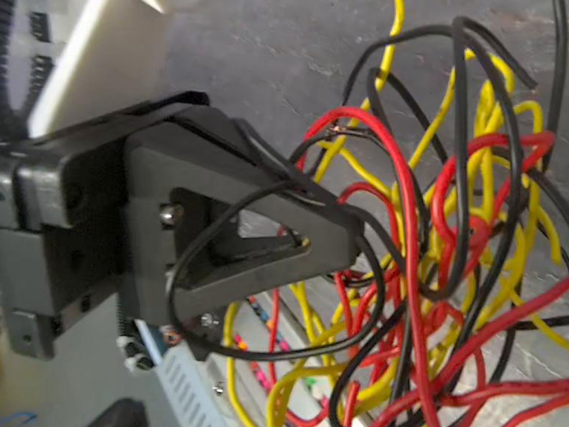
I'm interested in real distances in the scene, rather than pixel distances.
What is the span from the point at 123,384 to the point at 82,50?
43.1cm

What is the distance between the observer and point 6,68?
0.177m

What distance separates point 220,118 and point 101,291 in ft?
0.230

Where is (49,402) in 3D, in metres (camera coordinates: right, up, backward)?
(-0.245, -0.186, -0.645)

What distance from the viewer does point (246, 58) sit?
0.521 meters

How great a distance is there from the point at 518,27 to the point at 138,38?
23.3 cm

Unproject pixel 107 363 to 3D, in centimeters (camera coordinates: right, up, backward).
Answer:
(-16.7, -13.5, -57.5)

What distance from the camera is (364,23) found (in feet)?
1.306

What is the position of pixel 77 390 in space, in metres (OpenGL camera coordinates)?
(-0.204, -0.166, -0.606)

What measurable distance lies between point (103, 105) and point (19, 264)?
2.16 inches

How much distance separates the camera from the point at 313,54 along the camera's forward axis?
1.442 feet

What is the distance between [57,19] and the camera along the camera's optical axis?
190 mm

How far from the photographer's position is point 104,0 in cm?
16.3

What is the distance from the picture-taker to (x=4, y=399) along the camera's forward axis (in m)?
0.735

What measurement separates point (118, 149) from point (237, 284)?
0.192ft

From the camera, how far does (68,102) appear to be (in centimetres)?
18.1

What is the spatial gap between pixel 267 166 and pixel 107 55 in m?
0.063

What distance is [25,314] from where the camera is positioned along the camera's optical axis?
0.181 metres
